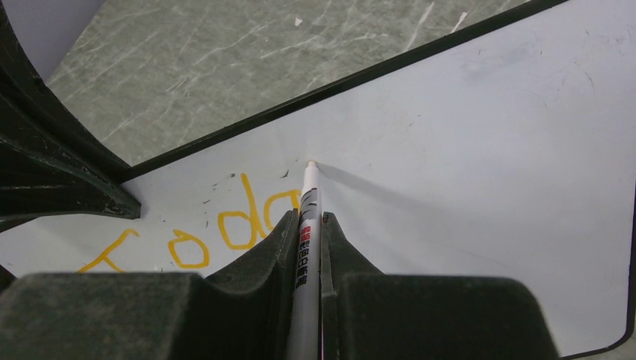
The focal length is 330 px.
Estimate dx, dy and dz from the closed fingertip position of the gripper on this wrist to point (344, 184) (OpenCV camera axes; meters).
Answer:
(0.018, -0.015, 0.046)

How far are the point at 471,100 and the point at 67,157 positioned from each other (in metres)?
0.211

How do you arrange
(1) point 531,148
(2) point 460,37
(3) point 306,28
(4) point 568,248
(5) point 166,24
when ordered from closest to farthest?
(2) point 460,37, (1) point 531,148, (4) point 568,248, (3) point 306,28, (5) point 166,24

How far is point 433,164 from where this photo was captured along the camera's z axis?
189mm

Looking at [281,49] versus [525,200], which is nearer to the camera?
[525,200]

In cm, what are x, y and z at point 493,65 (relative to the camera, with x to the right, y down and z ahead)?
(8.5, -5.6, 16.1)

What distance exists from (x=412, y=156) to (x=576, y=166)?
0.096 meters

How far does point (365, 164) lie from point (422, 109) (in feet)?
0.143

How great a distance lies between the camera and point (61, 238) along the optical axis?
21.9 centimetres

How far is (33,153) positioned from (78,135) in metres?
0.025

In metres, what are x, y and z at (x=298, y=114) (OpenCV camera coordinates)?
(-0.014, -0.035, 0.176)

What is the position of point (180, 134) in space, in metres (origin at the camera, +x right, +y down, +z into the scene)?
(-0.197, -0.060, 0.446)

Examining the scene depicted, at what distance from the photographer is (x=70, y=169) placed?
0.166 m

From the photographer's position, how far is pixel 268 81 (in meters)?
0.427

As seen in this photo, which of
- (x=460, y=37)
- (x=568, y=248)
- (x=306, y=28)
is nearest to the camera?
(x=460, y=37)

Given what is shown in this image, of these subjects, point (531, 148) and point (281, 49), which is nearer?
point (531, 148)

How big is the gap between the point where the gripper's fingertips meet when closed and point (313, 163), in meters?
0.047

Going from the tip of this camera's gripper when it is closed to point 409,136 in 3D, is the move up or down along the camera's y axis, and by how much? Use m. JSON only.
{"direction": "up", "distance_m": 0.042}

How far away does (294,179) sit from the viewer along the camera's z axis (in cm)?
19.5

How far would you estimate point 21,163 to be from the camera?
0.158m

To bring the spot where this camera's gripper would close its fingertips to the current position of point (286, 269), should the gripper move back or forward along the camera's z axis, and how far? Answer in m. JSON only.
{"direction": "back", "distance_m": 0.059}

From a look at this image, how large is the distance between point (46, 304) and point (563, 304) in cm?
30.8

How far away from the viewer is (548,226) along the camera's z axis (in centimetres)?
20.8

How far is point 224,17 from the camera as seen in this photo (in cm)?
46.2

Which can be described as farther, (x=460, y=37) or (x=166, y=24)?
(x=166, y=24)

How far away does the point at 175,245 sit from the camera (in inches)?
8.65

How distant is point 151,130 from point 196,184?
1.046 ft
